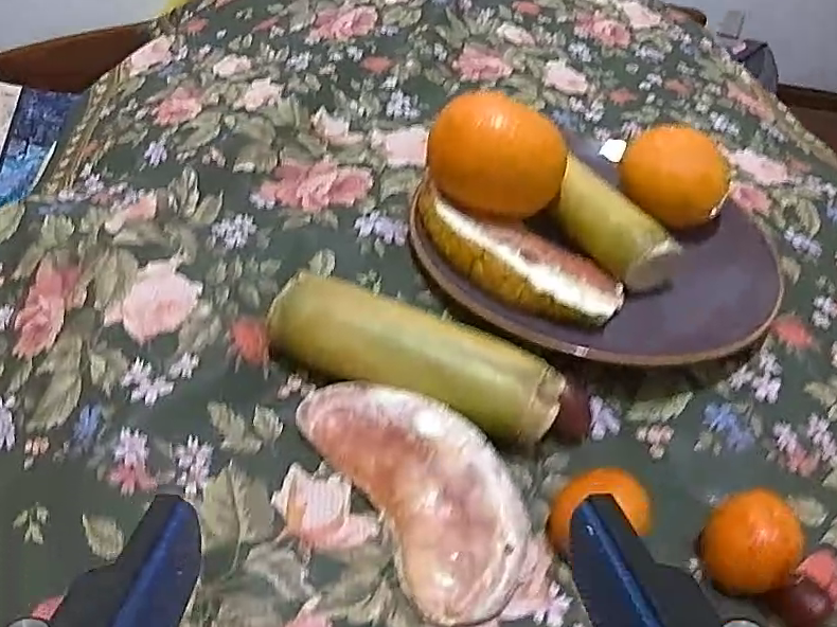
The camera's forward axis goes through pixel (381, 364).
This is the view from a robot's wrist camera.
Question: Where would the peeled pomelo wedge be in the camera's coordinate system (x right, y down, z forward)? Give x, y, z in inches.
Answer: 0.6, 2.1, 8.1

